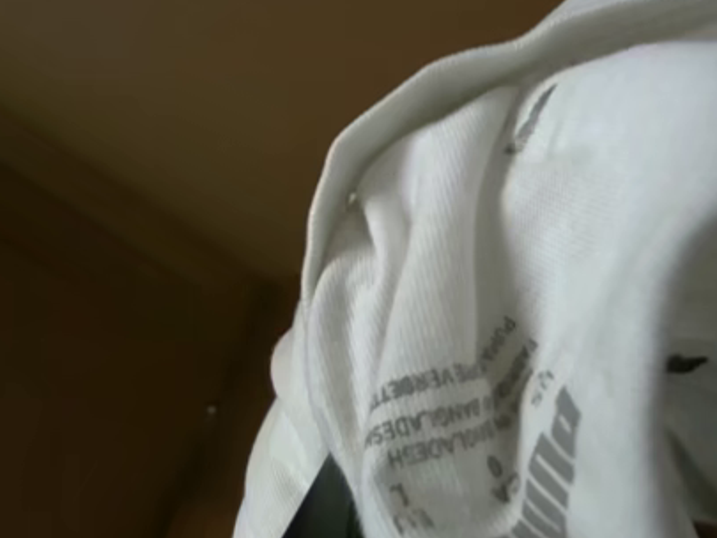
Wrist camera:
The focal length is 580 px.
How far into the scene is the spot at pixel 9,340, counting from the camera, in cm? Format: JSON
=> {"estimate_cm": 58.7}
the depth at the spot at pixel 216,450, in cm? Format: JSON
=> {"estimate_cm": 67.3}
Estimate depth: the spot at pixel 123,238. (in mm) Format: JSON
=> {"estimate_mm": 675}
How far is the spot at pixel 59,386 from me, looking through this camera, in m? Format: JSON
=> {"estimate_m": 0.611}
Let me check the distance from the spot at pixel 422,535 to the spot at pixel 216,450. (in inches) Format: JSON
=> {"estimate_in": 25.6}
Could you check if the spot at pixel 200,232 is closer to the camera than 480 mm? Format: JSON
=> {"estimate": false}
